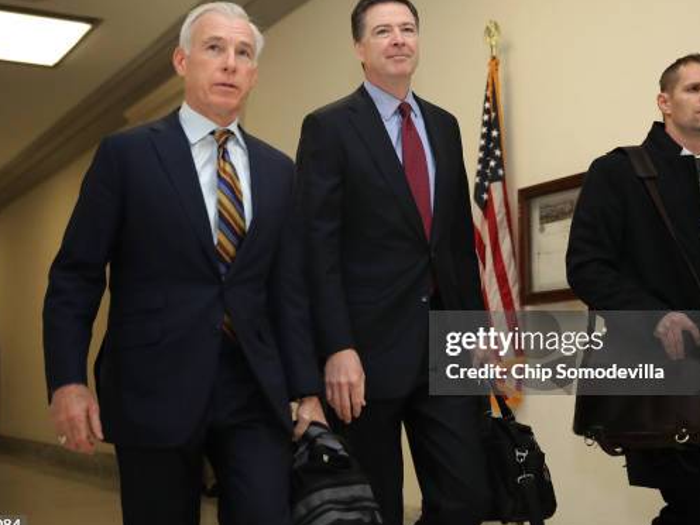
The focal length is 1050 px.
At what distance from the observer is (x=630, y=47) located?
523 cm

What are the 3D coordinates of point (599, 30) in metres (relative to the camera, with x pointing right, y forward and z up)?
(1.29, 5.44, 1.21)

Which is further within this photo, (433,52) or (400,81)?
(433,52)

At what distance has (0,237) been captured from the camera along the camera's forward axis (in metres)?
18.1

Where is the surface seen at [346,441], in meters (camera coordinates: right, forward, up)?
(-0.01, 2.88, -0.49)

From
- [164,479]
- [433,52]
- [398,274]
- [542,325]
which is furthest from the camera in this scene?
[433,52]

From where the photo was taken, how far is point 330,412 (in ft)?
9.83

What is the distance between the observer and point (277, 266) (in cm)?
271

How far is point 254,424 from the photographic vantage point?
8.16 feet

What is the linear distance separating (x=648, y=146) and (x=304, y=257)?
146 cm

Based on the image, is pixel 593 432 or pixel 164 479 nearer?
pixel 164 479

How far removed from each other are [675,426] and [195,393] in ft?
4.99

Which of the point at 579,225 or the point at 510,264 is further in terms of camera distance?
the point at 510,264

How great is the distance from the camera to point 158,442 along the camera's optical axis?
7.85ft

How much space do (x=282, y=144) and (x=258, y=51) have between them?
5.91 m

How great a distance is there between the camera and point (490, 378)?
307cm

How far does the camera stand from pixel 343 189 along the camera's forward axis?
308 centimetres

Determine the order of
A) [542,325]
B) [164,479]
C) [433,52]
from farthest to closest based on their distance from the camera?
1. [433,52]
2. [542,325]
3. [164,479]

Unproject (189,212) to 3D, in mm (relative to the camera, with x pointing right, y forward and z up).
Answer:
(-383, 2508, 120)

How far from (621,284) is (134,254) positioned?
1623mm

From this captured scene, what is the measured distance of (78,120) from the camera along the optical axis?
12589 millimetres

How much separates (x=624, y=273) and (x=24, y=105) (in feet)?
32.6

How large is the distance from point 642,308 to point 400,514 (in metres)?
1.01
